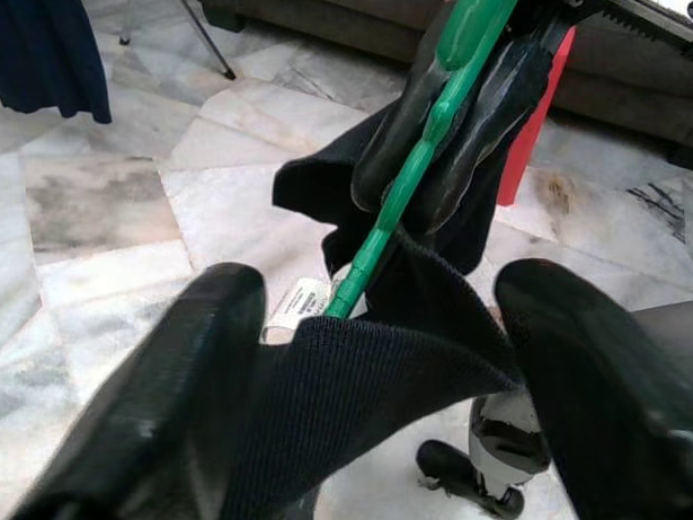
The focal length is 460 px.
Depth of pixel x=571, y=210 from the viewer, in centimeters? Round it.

122

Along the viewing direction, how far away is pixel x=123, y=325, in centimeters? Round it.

95

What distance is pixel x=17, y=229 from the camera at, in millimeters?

1061

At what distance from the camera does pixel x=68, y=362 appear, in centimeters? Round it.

91

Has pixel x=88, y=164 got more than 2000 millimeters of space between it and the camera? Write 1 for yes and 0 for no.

0

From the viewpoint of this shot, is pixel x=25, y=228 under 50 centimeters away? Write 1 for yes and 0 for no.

0

